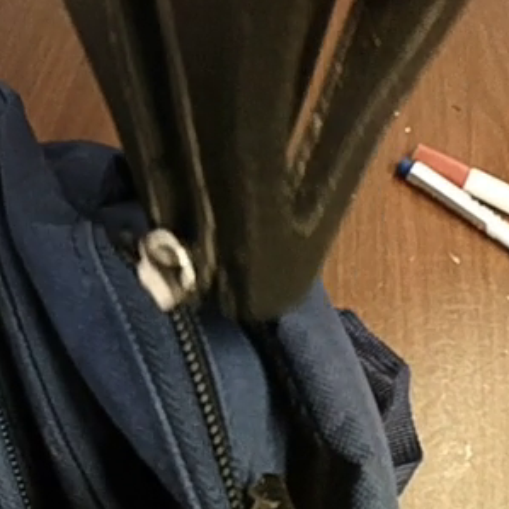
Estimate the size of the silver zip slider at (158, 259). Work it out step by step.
True size ≈ 1.1 cm
Opposite edges: (142, 238), (186, 296)
Size in the image = √((186 − 142)² + (296 − 238)²) = 73 px
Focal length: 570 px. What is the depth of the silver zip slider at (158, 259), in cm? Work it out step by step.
Depth = focal length × true size ÷ size in the image = 570 × 1.1 ÷ 73 = 8.6 cm
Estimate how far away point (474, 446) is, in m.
0.208
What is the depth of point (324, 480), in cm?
9.6
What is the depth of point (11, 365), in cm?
11.2
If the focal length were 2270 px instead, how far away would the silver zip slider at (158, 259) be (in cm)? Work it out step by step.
Depth = focal length × true size ÷ size in the image = 2270 × 1.1 ÷ 73 = 34.2 cm
